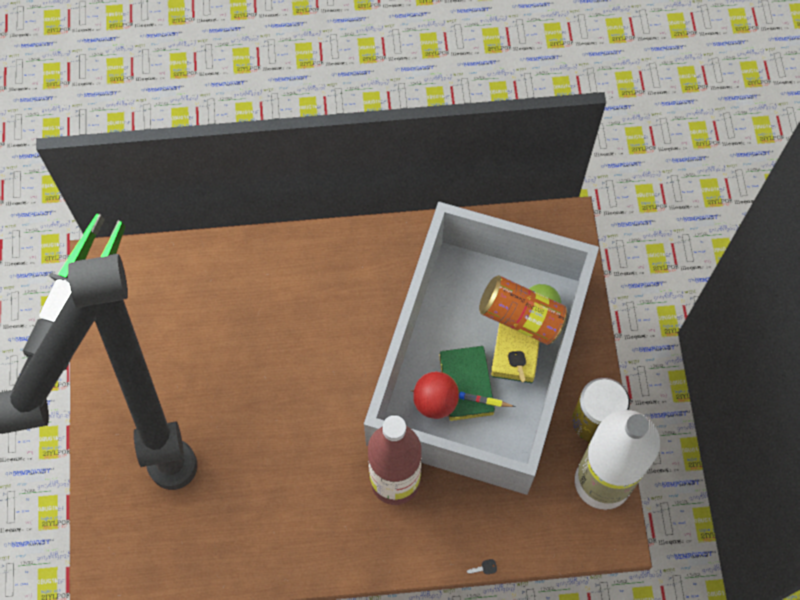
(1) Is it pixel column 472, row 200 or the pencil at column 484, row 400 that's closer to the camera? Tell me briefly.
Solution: Going with the pencil at column 484, row 400.
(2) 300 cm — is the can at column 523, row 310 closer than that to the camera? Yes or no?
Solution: Yes
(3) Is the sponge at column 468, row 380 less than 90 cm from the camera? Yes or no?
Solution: No
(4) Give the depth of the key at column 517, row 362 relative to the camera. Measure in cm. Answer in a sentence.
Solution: The camera is 197 cm from the key at column 517, row 362.
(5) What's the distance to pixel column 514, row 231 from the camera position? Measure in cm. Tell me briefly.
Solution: 201 cm from the camera.
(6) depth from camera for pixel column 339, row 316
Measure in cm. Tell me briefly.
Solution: About 209 cm from the camera.
